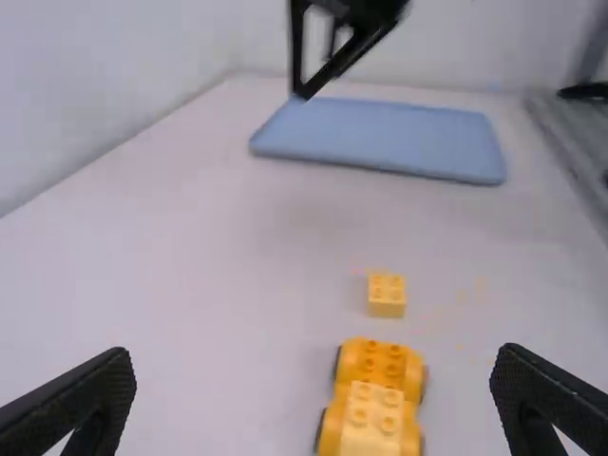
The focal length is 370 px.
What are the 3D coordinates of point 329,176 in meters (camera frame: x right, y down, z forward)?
(0.024, -0.077, 0.518)

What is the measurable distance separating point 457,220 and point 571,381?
1.274 feet

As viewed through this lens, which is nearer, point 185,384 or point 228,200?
point 185,384

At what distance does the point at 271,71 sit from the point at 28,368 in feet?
2.728

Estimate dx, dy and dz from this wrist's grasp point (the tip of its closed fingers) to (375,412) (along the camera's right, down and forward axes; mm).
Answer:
(36, 69, 116)

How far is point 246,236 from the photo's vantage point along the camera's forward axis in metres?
0.404

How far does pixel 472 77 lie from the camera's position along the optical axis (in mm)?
833

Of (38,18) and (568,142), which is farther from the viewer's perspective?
(568,142)

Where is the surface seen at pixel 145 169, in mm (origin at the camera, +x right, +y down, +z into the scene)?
(-235, -88, 523)

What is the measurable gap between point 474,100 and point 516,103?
0.301 feet

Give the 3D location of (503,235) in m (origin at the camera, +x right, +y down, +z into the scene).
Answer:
(0.215, 0.004, 0.416)

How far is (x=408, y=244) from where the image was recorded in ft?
1.309

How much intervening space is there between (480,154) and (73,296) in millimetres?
558

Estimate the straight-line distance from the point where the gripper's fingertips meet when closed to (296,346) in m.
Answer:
0.205

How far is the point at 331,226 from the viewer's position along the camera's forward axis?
0.422 meters

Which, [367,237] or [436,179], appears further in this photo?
[436,179]

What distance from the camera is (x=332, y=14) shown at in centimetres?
23.0

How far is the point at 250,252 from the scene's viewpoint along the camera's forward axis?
1.253 ft

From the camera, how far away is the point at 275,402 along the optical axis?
0.835ft

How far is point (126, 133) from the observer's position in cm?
62.6

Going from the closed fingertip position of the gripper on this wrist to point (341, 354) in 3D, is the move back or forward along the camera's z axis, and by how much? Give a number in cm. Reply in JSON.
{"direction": "forward", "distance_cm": 16.0}

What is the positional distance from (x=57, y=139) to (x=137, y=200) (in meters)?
0.163

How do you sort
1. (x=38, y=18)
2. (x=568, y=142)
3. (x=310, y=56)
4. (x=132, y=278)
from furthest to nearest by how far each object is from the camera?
(x=310, y=56), (x=568, y=142), (x=38, y=18), (x=132, y=278)

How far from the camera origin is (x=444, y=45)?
80.6 cm

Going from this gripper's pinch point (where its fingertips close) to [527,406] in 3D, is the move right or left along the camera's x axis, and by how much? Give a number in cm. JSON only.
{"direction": "right", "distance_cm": 4.7}

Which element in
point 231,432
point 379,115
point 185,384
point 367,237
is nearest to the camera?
point 231,432

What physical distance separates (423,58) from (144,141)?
24.48 inches
